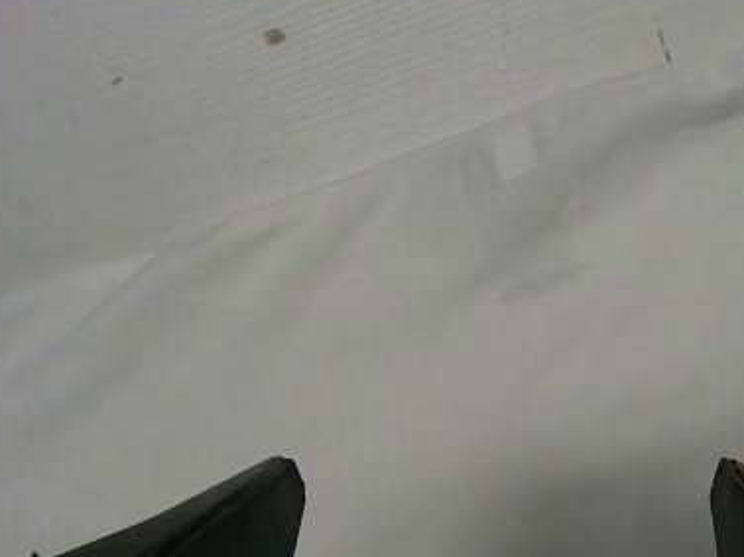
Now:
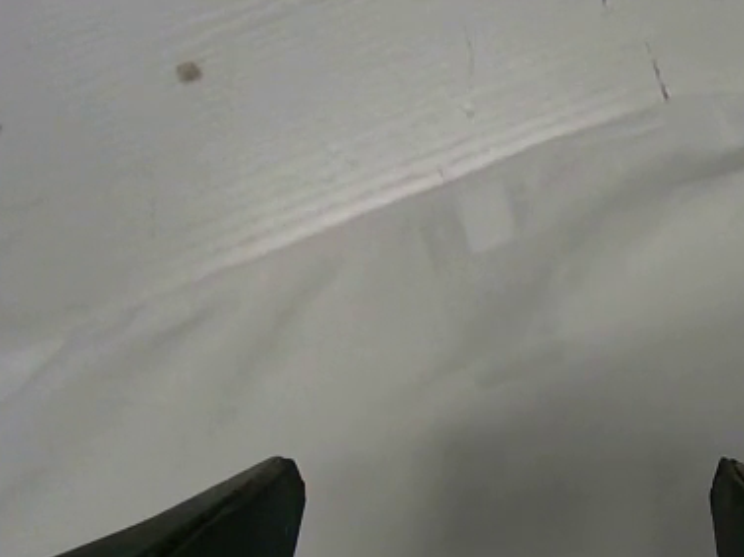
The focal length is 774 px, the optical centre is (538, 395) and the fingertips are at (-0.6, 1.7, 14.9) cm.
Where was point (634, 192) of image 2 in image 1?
[639, 134]
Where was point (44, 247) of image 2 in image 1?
[146, 175]
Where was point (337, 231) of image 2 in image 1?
[389, 163]
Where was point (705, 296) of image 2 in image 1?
[699, 224]
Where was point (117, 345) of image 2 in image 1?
[200, 256]
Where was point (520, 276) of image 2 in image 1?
[540, 202]
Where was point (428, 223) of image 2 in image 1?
[464, 155]
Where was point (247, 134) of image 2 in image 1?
[319, 87]
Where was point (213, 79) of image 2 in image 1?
[294, 42]
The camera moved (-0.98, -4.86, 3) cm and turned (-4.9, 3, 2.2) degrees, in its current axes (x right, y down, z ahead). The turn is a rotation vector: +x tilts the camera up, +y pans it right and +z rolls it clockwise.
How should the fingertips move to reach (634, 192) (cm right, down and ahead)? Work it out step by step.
Match in image 1: (639, 134)
Lens distortion: small
Corrected for the turn = (639, 134) rotated by (4.9, -3, -2.2) degrees = (589, 56)
Parallax in y = 56 - 192 = -136 px
Pixels from centre = 56 - 395 = -339 px
Depth = (focal length * move down - pixels from centre * move ahead) / parallax = (774 * (-4.86) - (-339) * 3) / (-136) = (-3761.64 - (-1017)) / (-136) = -2744.64 / (-136) = 20.2 cm
Right of the camera = (x - centre x) * depth / focal length = (634 - 538) * 20.2 / 774 = 2.5 cm
Down from the camera = (y - centre y) * depth / focal length = (192 - 395) * 20.2 / 774 = -5.3 cm
Offset = (right, down, depth) - fingertips = (2.5, -5.3, 20.2) - (-0.6, 1.7, 14.9) = (3.1, -7.0, 5.3) cm
Between the fingers? no
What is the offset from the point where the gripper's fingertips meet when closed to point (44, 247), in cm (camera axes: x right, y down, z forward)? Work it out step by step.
Match in image 1: (146, 175)
Lens distortion: small
Corrected for the turn = (146, 175) rotated by (4.9, -3, -2.2) degrees = (71, 111)
Parallax in y = 111 - 247 = -136 px
Pixels from centre = 111 - 395 = -284 px
Depth = (focal length * move down - pixels from centre * move ahead) / parallax = (774 * (-4.86) - (-284) * 3) / (-136) = (-3761.64 - (-852)) / (-136) = -2909.64 / (-136) = 21.4 cm
Right of the camera ≈ -13.9 cm
Down from the camera ≈ -4.2 cm
Offset = (right, down, depth) - fingertips = (-13.9, -4.2, 21.4) - (-0.6, 1.7, 14.9) = (-13.3, -5.9, 6.5) cm
Between the fingers? no
